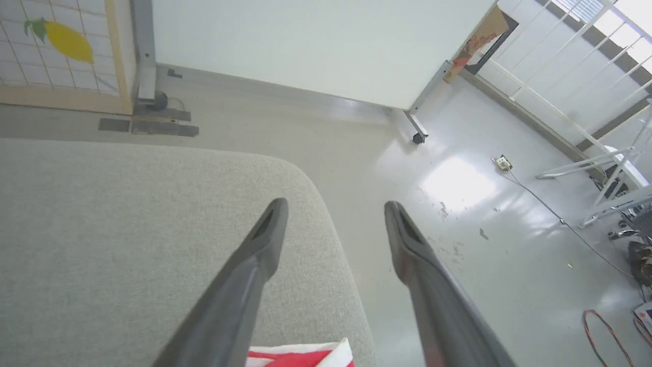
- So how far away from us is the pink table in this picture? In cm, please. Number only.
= not in the image
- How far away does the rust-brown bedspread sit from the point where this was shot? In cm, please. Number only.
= not visible
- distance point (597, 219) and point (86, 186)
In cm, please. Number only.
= 260
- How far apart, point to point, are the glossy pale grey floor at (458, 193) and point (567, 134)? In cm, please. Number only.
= 236
